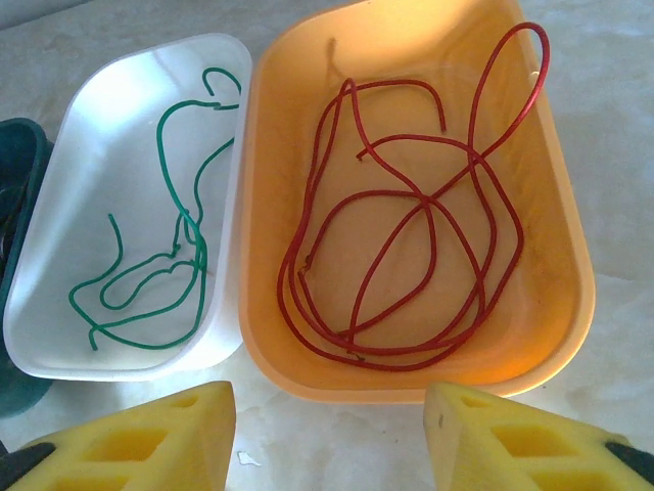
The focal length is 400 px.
The image puts the point at (211,174) at a depth of 32.7 cm.
In this image, the point at (165,262) is behind the glossy orange tray seen at (572,307) by roughly 14.4 cm.
In camera coordinates, the point at (302,117) has a depth of 30.6 cm.
The point at (39,330) and the point at (646,219) differ in depth, and the closer of them is the point at (646,219).
